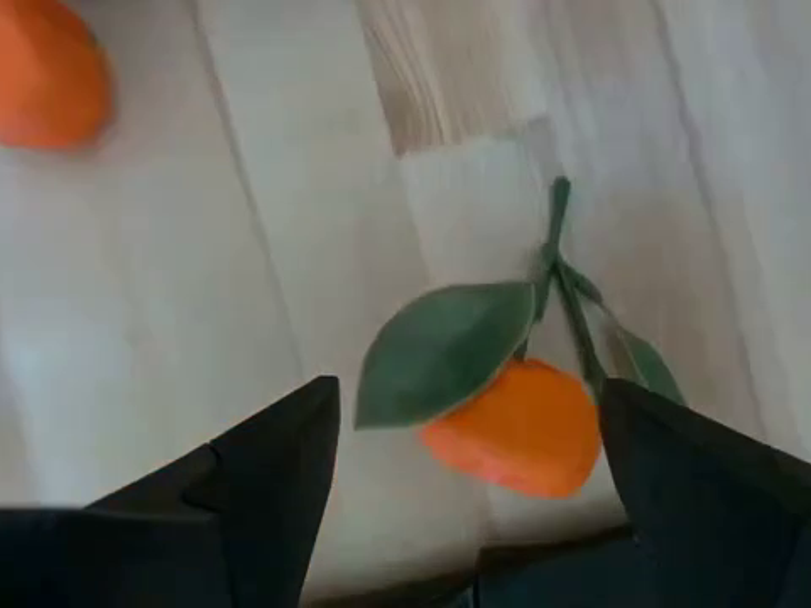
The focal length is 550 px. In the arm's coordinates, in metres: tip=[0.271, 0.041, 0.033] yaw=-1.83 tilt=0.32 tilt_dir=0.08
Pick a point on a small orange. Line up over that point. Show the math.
Small orange: at (517, 438)
Spot straight below the gripper: (475, 378)
Gap right in the picture ≈ 0.010 m
Gap up in the picture ≈ -0.014 m
Picture right, in the arm's axes = (cos(yaw), sin(yaw)) = (cos(-1.83), sin(-1.83)) = (-0.256, -0.967)
Picture up, in the arm's axes = (-sin(yaw), cos(yaw)) = (0.967, -0.256)
Move = gap right × picture right + gap up × picture up = 0.010 × (-0.256, -0.967) + (-0.014) × (0.967, -0.256) = (-0.016, -0.006) m
Goal = tip + move = (0.271, 0.041) + (-0.016, -0.006) = (0.255, 0.035) m
Length of the move = √((-0.016)² + (-0.006)²) = 0.017 m
Already lined up (within 0.02 m)? 0.017 < 0.02, so yes
